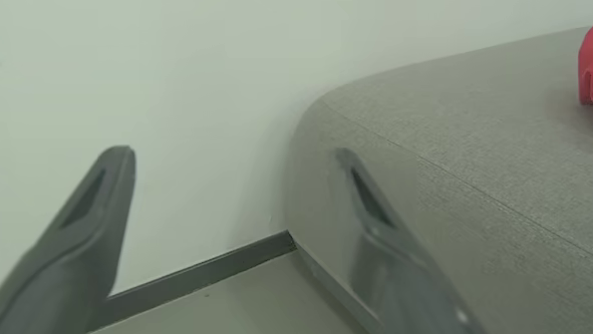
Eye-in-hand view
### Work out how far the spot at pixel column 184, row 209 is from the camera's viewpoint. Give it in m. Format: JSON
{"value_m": 0.717}

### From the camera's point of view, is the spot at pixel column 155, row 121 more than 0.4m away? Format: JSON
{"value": true}

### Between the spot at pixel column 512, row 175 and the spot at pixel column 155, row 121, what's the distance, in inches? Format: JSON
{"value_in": 16.5}

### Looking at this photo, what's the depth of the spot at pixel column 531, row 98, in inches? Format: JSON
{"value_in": 23.6}

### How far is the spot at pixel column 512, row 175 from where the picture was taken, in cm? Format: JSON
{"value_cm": 48.7}

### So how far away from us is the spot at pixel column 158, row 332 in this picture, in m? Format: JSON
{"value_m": 0.709}

